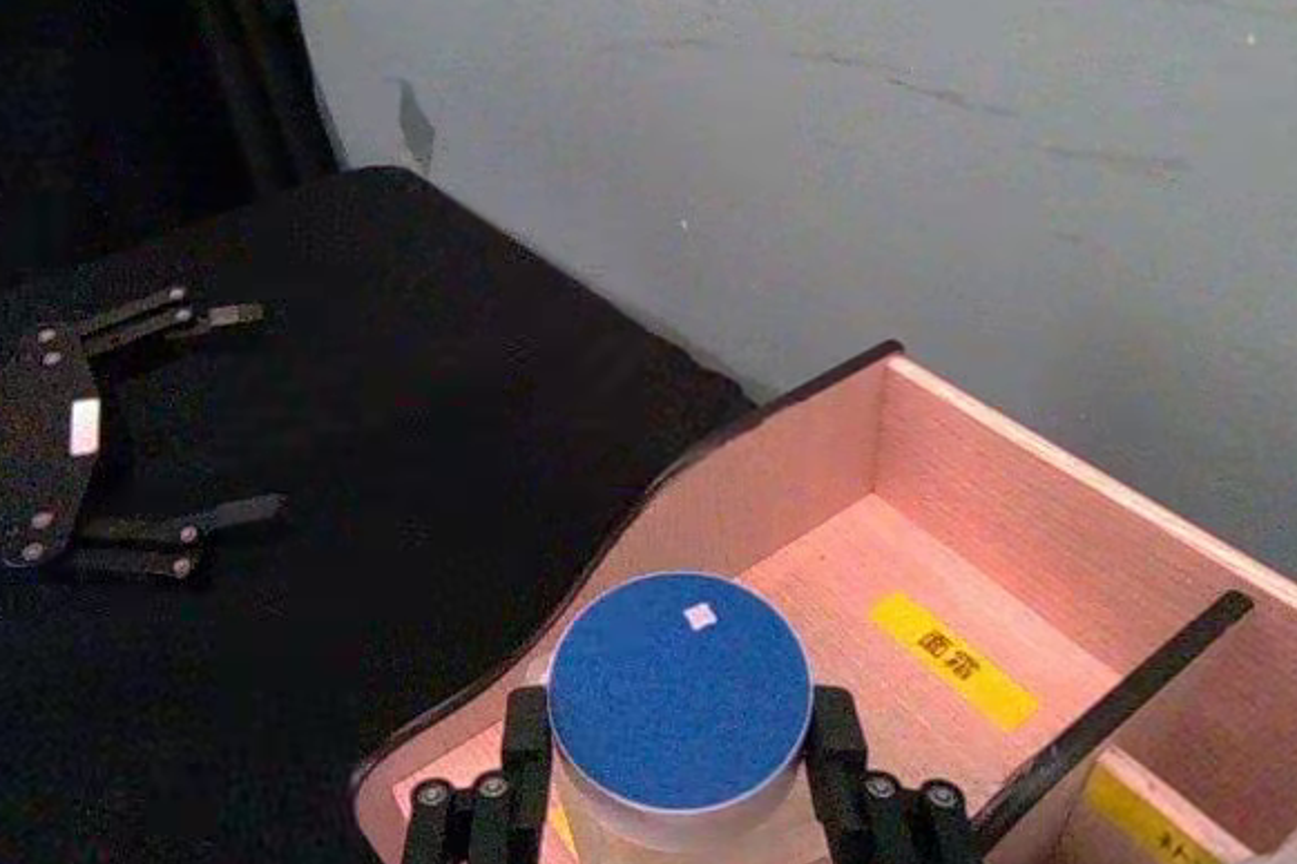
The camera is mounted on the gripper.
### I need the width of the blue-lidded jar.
44 millimetres.

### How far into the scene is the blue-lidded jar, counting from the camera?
151 millimetres.

